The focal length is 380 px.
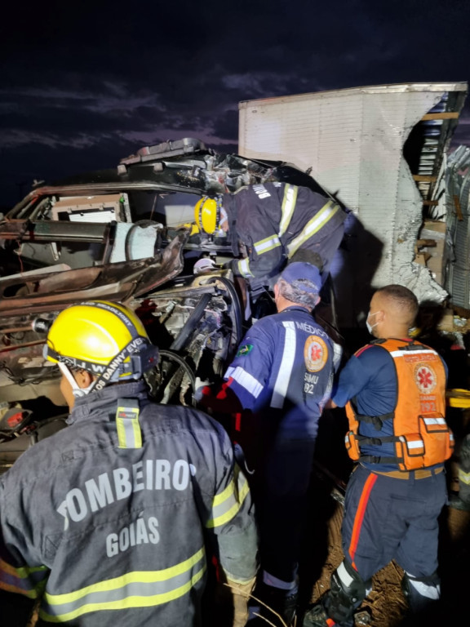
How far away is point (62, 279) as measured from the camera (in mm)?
3328

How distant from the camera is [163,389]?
2.44m

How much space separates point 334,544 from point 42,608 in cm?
245

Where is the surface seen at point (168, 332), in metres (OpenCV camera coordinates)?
(-0.51, 0.15, 2.91)

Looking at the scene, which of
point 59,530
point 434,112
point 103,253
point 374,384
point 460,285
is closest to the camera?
point 59,530

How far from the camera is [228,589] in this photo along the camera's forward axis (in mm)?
1590

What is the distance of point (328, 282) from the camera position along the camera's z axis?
4.08 meters

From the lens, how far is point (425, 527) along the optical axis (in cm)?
205

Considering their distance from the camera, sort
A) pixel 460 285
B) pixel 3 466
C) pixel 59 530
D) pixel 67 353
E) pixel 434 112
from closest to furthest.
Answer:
pixel 59 530
pixel 67 353
pixel 3 466
pixel 434 112
pixel 460 285

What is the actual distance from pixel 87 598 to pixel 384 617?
7.18ft

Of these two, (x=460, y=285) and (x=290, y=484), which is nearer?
(x=290, y=484)

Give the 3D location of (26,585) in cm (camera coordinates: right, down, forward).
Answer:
(-59, 77, 106)

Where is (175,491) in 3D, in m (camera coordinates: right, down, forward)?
(-0.19, 0.57, 1.20)

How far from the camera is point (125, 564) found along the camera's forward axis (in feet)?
3.88

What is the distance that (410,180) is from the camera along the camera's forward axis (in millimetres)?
5375

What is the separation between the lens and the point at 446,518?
10.8 feet

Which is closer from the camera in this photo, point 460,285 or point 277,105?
point 277,105

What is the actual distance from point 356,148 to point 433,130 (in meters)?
1.54

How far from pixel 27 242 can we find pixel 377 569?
4.00m

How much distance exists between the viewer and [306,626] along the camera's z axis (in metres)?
2.32

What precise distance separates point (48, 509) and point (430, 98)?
5.98m

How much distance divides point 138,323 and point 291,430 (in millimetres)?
1199

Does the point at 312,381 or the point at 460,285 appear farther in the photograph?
the point at 460,285
